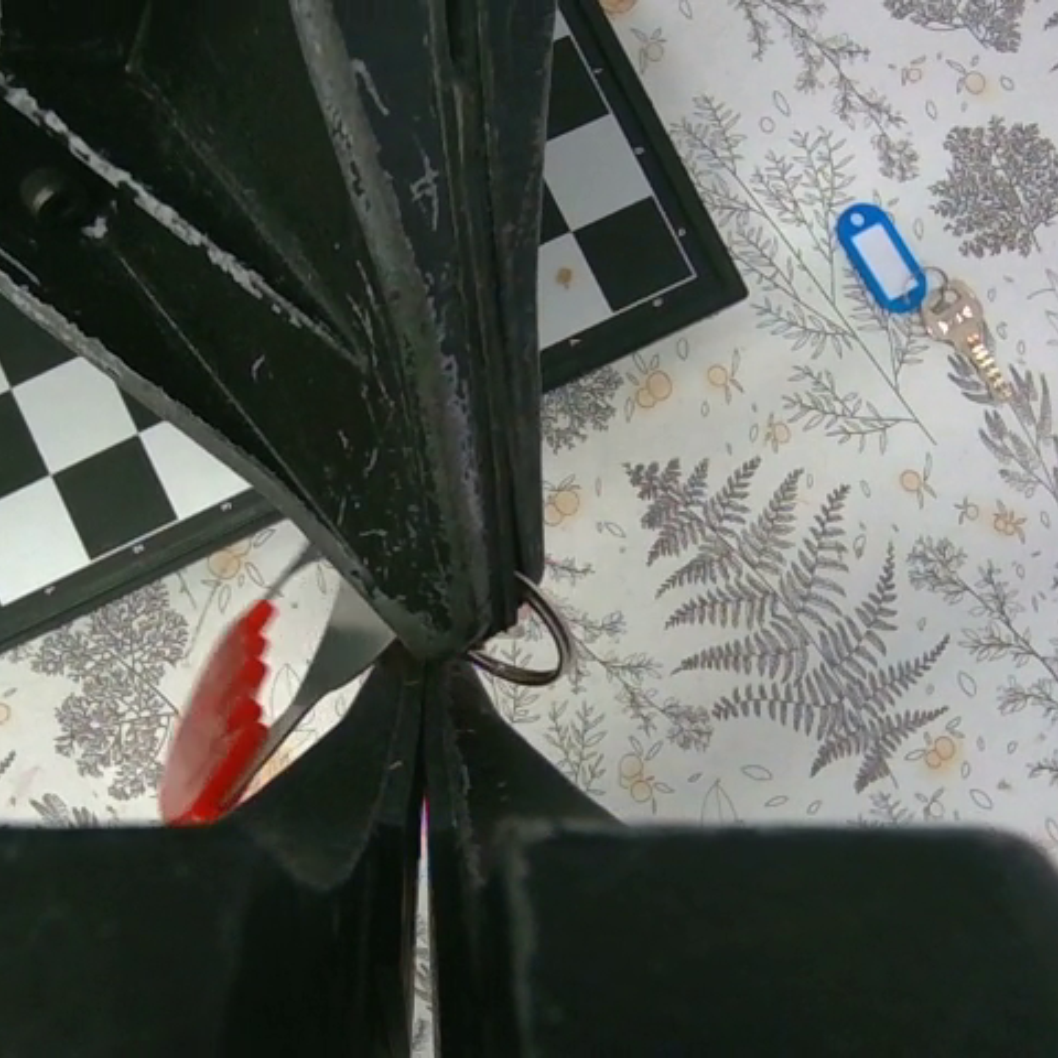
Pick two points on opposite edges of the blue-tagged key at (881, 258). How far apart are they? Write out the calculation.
Real size ≈ 4.8 cm
Edge pixels: (850, 208), (913, 309)
Size in the image = sqrt((913 - 850)^2 + (309 - 208)^2) = 119 px
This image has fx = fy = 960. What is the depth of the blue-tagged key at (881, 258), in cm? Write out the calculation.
Depth = focal length * real size / size in the image = 960 * 4.8 / 119 = 38.7 cm
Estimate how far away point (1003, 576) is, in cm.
37.9
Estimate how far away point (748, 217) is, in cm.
38.6
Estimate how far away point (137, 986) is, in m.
0.030
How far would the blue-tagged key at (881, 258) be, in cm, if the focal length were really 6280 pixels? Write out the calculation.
Depth = focal length * real size / size in the image = 6280 * 4.8 / 119 = 253.3 cm
